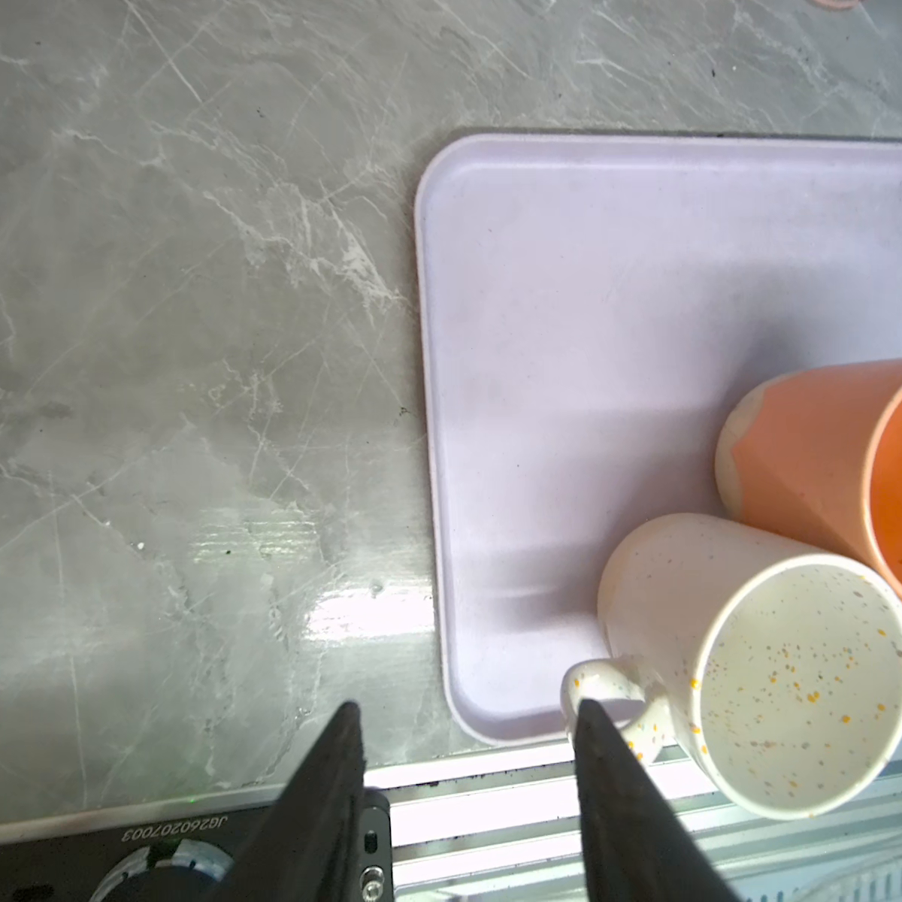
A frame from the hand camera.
Does aligning the hand with the white speckled mug at column 761, row 634 involve moving right? True or false? -> True.
Is the orange mug at column 896, row 461 less than 59 cm from where the fingers end? True or false? -> True.
How far is the white speckled mug at column 761, row 634 beyond where the jaws currently end, along the gripper axis? -> Approximately 11.9 cm.
